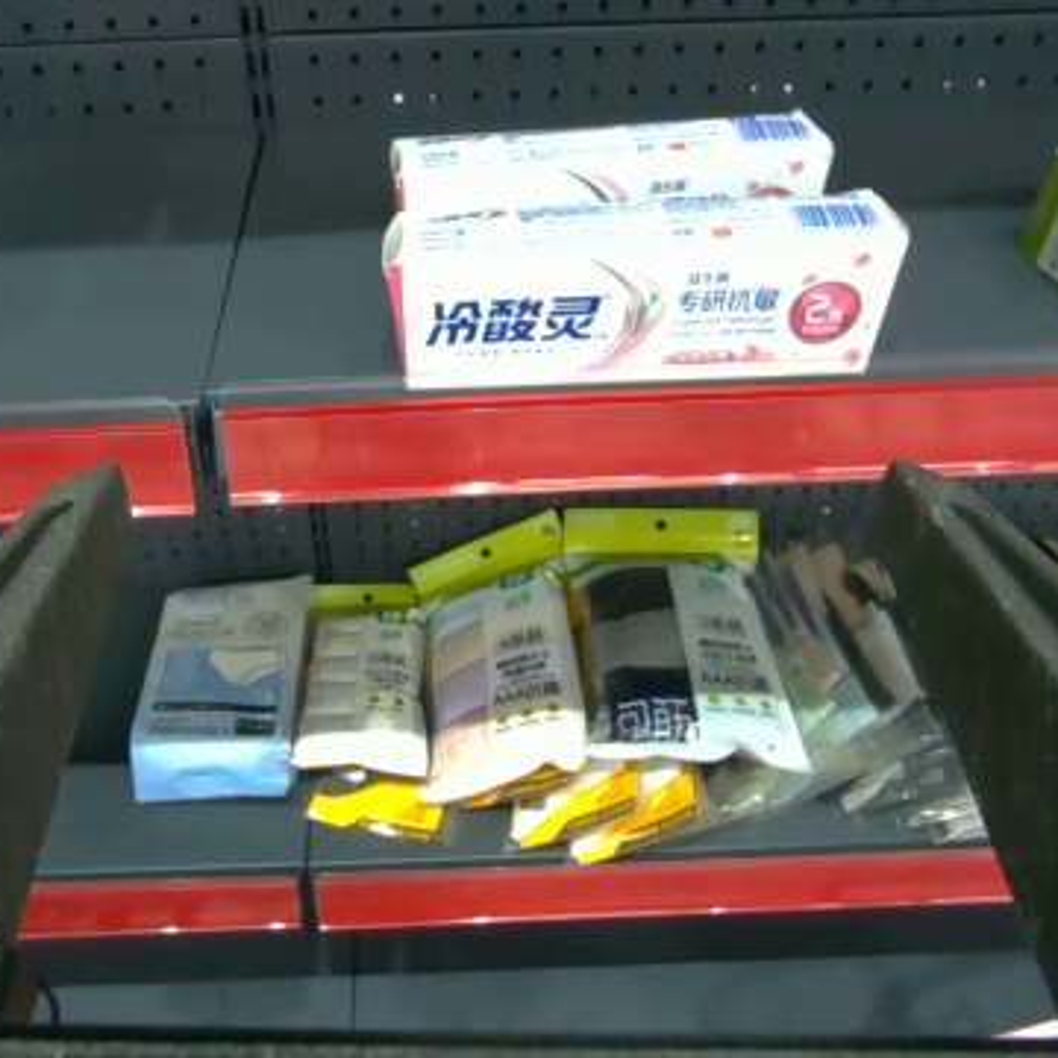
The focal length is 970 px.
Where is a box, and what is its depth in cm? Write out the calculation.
Position in the image: (683, 289)
Edge pixels: (393, 299), (895, 281)
Span in pixels = sqrt((895 - 393)**2 + (299 - 281)**2) = 502 px
Real span ~ 18.2 cm
Distance from the camera = focal length * real span / span in pixels = 970 * 18.2 / 502 = 35.2 cm
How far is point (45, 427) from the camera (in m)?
0.374
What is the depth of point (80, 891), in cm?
69.1
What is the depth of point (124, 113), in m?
0.597
